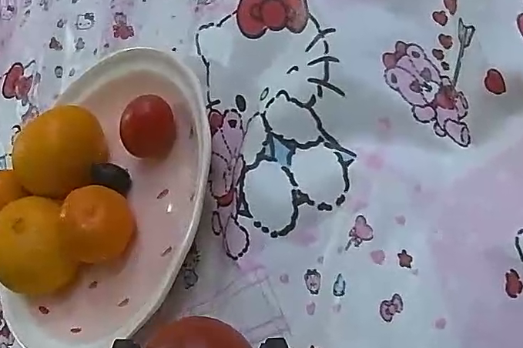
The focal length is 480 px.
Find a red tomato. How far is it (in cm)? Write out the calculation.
Location: (148, 122)
Edge pixels: (147, 95), (147, 157)
Size in pixels = 157 - 95 = 62 px
Real size ≈ 3.5 cm
Depth = focal length * real size / size in pixels = 480 * 3.5 / 62 = 27.1 cm
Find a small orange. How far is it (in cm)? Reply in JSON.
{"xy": [28, 258], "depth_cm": 26.5}
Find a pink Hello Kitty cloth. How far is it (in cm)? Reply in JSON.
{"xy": [498, 11], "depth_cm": 15.2}
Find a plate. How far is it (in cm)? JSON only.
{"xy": [71, 327], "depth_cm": 27.6}
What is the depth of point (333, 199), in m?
0.190
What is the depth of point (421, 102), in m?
0.180
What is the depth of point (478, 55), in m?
0.160
